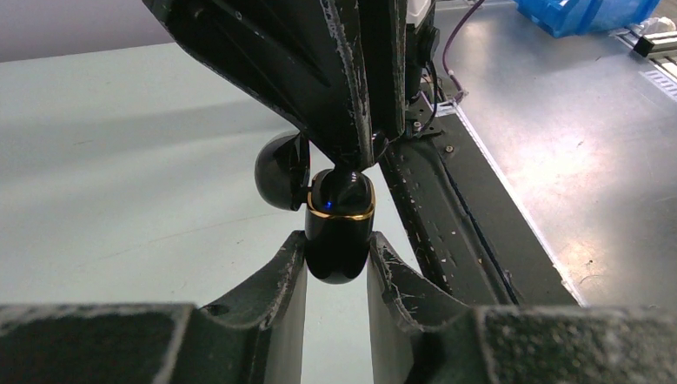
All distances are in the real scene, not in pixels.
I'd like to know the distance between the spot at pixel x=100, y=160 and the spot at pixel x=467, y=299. Approx. 488 mm.
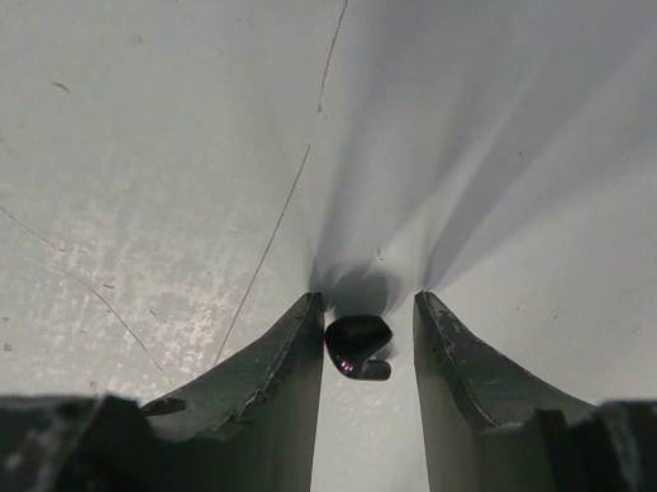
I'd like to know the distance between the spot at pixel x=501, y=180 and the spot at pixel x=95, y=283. Approx. 107 mm.
